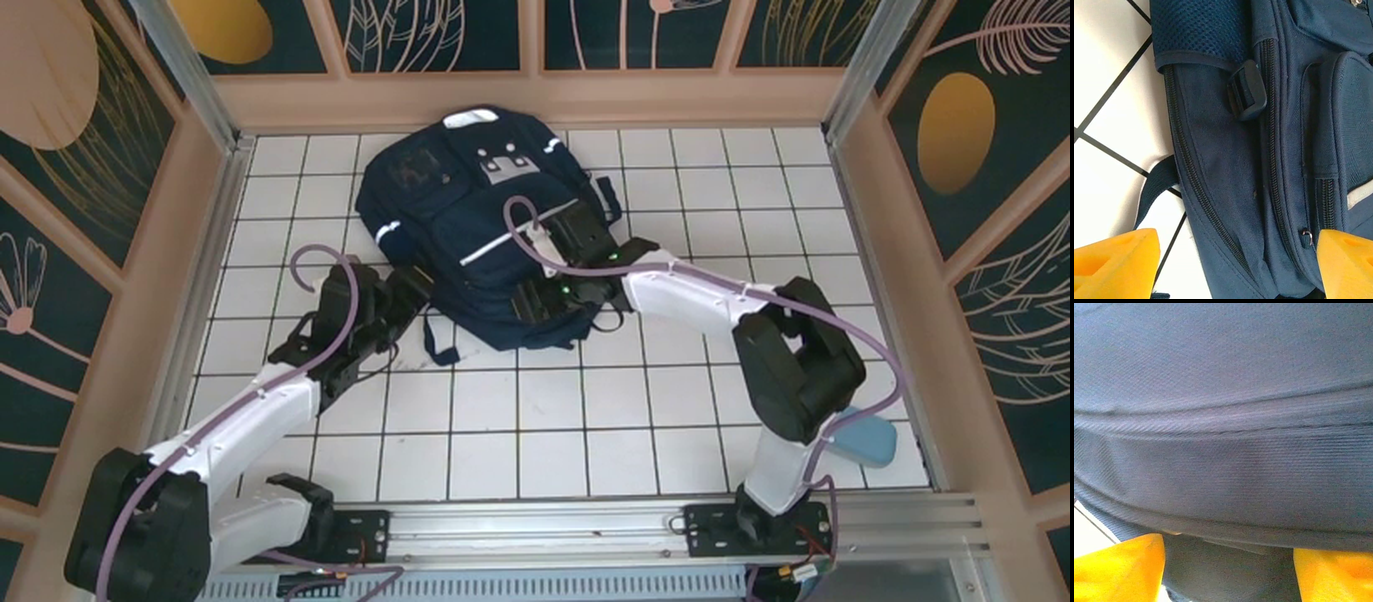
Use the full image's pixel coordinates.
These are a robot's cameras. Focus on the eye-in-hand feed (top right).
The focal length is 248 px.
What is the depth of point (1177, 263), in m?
0.196
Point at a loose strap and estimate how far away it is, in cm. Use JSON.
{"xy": [1152, 192], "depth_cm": 17.8}
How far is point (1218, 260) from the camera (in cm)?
18.5
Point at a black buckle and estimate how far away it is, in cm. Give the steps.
Location: (1246, 92)
Edge pixels: (1239, 68), (1253, 117)
Size in the image = √((1253 − 1239)² + (117 − 68)²) = 51 px
Physical size ≈ 3.3 cm
Depth = focal length × physical size ÷ size in the image = 248 × 3.3 ÷ 51 = 16.0 cm
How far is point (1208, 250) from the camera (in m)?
0.186
